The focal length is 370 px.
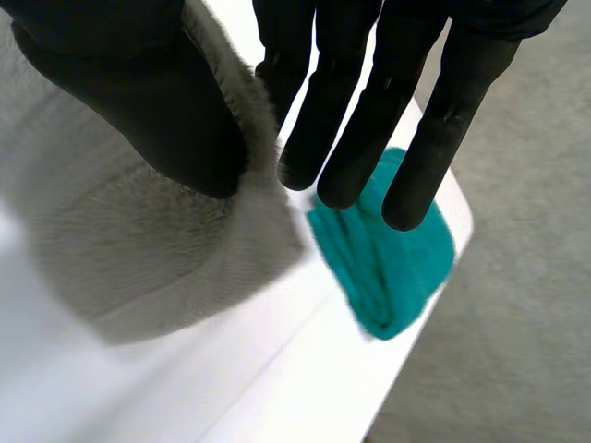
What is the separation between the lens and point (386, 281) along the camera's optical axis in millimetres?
353

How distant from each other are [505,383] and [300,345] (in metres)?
0.734

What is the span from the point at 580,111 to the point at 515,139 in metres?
0.091

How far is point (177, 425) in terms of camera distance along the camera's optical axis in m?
0.246

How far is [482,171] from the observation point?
65.8 cm

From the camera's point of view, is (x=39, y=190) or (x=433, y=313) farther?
(x=433, y=313)

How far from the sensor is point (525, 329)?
0.738 metres

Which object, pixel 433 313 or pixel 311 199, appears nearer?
pixel 311 199

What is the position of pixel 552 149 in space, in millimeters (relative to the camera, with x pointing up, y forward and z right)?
(112, 579, 419)

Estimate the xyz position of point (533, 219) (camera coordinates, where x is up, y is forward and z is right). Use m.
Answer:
(-0.001, 0.641, 0.429)

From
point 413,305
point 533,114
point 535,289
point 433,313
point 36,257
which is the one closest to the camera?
point 36,257

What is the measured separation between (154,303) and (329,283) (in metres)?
0.181

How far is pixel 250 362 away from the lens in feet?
0.966

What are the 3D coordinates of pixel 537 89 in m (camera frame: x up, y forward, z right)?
(0.201, 0.558, 0.380)

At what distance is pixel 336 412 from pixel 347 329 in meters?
0.078

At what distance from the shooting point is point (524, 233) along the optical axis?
0.660 m

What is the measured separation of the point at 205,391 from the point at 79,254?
0.429ft

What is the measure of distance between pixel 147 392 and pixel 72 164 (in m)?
0.161

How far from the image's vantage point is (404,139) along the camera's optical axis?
23.05 inches

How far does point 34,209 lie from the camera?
0.226 m

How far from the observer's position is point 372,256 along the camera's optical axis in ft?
1.164

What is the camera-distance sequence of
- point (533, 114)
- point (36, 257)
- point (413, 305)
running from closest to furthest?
point (36, 257) → point (413, 305) → point (533, 114)
